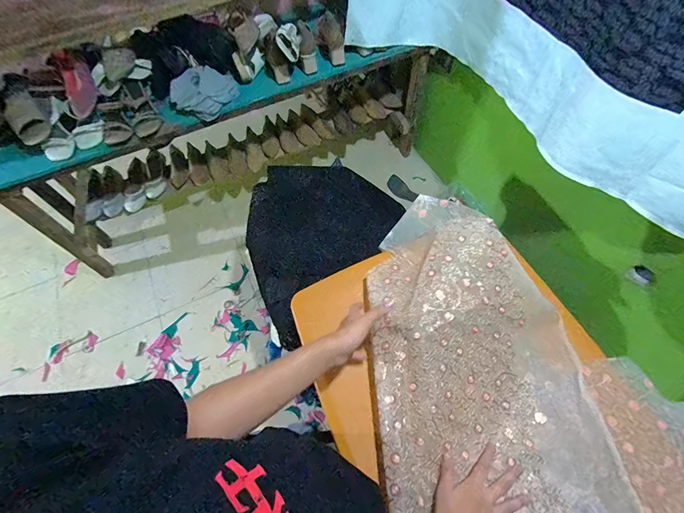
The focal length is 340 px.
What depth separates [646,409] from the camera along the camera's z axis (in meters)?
0.549

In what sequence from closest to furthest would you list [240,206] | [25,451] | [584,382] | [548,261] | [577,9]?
[25,451] < [584,382] < [577,9] < [548,261] < [240,206]

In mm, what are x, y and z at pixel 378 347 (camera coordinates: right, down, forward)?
(59, 149, 553)

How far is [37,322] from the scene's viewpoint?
1.459 m

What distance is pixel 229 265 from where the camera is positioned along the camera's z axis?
150.9cm

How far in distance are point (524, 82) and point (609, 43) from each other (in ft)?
0.878

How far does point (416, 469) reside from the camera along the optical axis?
49.0 cm

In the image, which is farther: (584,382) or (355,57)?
(355,57)

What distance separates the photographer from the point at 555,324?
598mm

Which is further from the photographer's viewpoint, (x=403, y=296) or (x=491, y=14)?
(x=491, y=14)

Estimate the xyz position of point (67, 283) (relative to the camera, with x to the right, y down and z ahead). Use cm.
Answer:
(-120.4, 11.8, 147.1)

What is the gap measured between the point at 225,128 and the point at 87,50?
0.571 meters

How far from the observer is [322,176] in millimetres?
953

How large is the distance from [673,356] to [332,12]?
1508mm

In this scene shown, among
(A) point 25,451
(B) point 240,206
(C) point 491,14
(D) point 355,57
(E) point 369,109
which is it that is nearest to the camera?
(A) point 25,451

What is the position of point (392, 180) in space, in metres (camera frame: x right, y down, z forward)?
(0.246, -0.371, 1.647)

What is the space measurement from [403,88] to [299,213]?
0.917 meters

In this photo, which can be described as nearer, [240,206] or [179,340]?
[179,340]

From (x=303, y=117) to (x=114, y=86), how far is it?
75.1 centimetres

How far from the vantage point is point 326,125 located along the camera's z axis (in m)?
1.581

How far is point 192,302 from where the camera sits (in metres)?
1.425

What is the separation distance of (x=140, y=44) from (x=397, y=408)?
120.6 centimetres

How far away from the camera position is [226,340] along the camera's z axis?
1363 millimetres
